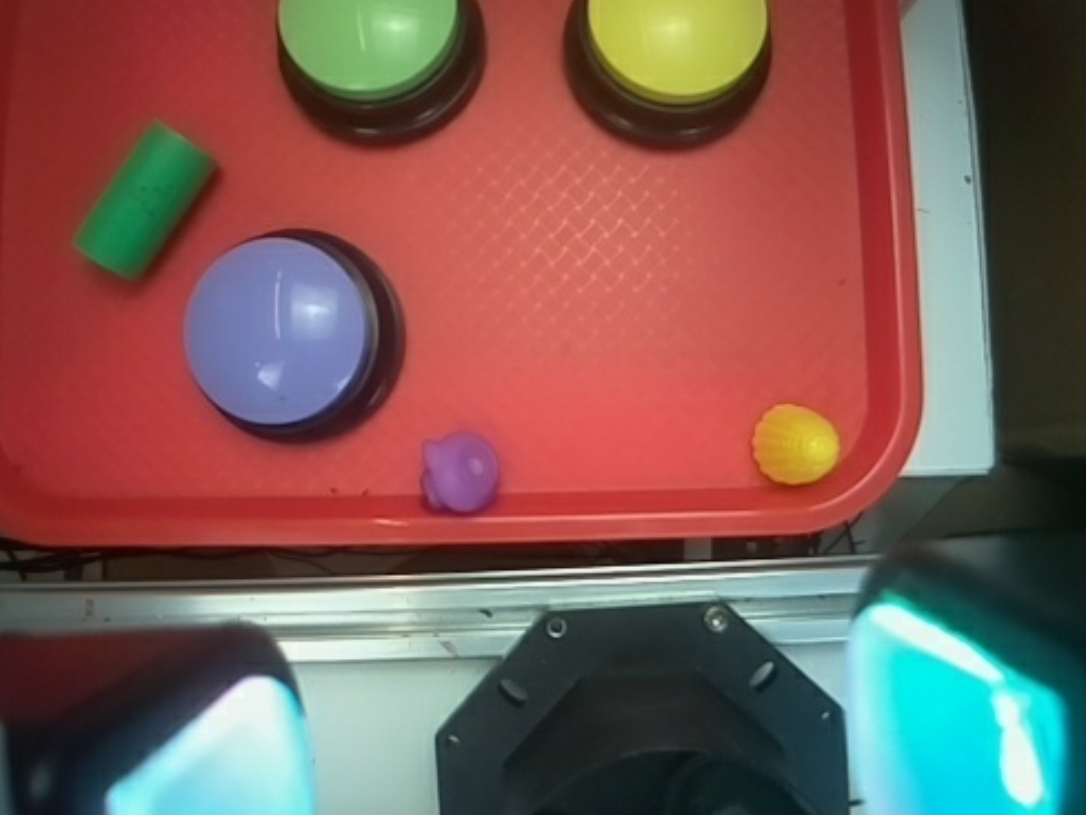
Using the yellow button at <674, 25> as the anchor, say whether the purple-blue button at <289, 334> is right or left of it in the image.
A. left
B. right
A.

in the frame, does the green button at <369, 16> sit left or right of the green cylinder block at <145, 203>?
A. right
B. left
A.

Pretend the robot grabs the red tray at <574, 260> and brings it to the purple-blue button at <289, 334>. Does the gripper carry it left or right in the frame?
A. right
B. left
B.

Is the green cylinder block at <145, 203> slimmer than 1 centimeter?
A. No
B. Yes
A.

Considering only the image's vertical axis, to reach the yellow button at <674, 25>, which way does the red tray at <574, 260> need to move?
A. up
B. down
A.

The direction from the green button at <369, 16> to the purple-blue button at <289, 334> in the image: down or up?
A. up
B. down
B.

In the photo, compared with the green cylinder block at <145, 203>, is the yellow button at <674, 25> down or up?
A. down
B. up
B.

